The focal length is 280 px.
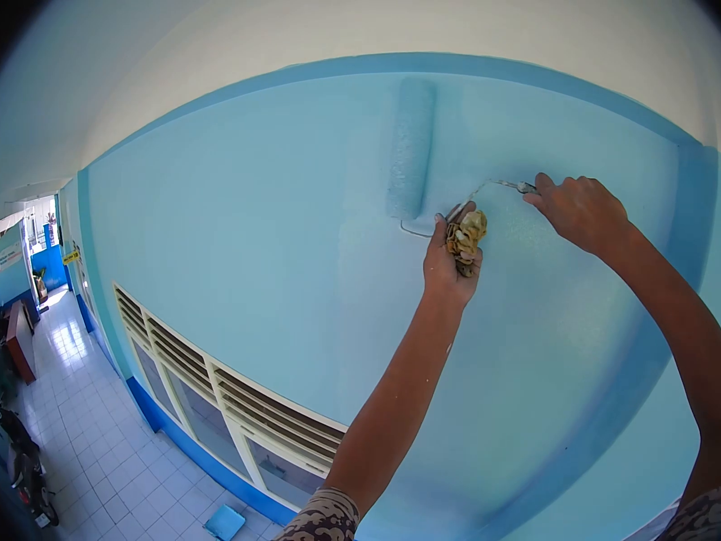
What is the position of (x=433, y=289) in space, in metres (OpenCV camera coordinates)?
(0.092, 0.023, 0.339)

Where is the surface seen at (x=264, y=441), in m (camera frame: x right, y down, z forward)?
(-0.431, 0.740, 0.996)

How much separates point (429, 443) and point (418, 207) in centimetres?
57.9

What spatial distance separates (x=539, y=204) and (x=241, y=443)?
152.3 cm

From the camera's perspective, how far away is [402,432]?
286mm

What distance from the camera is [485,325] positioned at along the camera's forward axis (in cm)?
49.0

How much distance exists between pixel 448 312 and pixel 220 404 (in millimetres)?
1203

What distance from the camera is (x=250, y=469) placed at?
1.240 m

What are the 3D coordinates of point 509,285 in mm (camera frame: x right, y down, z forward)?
(269, 26, 450)

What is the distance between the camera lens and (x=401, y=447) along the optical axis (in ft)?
0.937

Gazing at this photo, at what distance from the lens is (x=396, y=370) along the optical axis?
0.312 metres

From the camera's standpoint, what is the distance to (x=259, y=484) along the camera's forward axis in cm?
131.6

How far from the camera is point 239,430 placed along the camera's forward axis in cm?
106.7

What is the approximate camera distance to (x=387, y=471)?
10.87 inches

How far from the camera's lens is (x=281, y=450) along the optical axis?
3.184 feet
